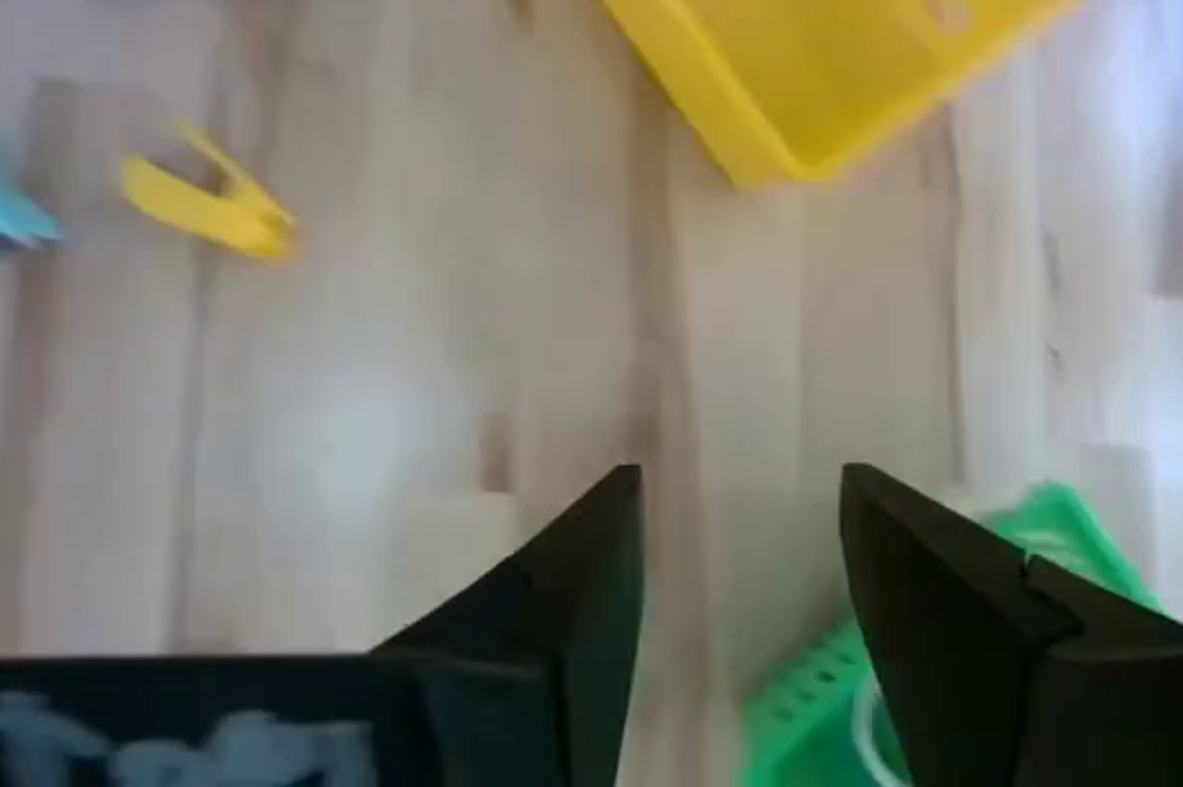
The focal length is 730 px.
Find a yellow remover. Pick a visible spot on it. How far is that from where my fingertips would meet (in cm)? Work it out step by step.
Where the fingertips would meet: at (760, 506), depth ≈ 10.9 cm
Yellow remover: at (209, 200), depth ≈ 18.5 cm
Ahead = object depth − fingertip depth = 18.5 − 10.9 = 7.6 cm
Right of the fingertips ≈ -13.4 cm
Down from the fingertips ≈ -6.5 cm
Total distance = √(ahead² + right² + down²) = √(7.6² + (-13.4)² + (-6.5)²) = 16.7 cm
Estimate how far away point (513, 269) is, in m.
0.22
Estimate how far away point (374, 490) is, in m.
0.20
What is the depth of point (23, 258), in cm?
19.1
